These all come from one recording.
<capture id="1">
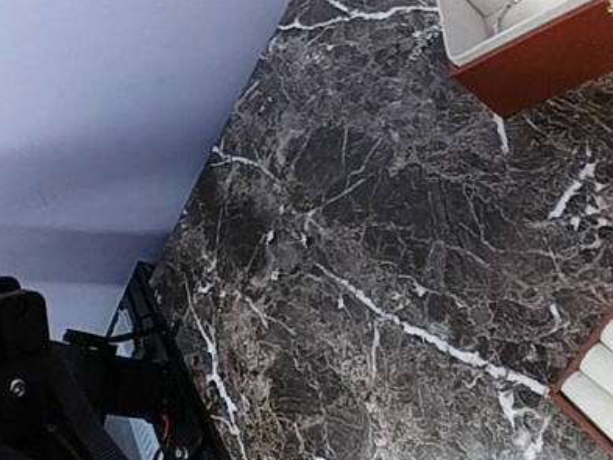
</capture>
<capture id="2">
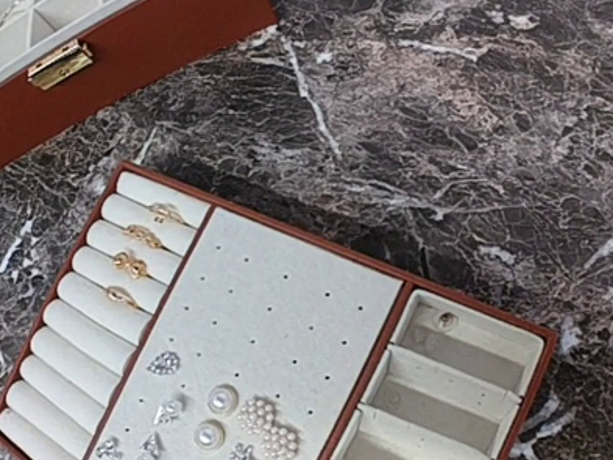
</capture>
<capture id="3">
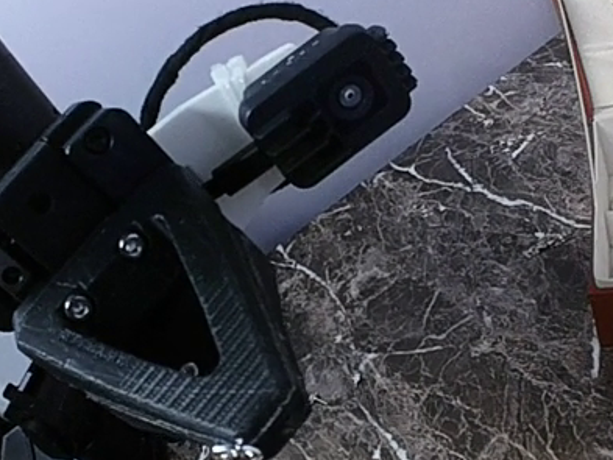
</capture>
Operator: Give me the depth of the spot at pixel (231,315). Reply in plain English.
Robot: Maybe 10.7 centimeters.
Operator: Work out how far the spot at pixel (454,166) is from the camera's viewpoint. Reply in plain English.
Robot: 54.4 centimeters or so.
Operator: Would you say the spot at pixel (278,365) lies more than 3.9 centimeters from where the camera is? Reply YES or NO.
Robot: YES
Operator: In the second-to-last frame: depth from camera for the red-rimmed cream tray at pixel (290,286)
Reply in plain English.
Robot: It's 21.0 centimeters away.
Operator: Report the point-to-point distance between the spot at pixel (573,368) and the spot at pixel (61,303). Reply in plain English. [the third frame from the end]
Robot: My estimate is 65.2 centimeters.
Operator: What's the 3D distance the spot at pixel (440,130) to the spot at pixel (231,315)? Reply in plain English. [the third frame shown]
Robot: Close to 54.4 centimeters.
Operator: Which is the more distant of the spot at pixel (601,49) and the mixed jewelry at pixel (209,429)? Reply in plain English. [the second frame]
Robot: The spot at pixel (601,49) is farther.
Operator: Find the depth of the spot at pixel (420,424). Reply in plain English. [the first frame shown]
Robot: It's roughly 30.1 centimeters from the lens.
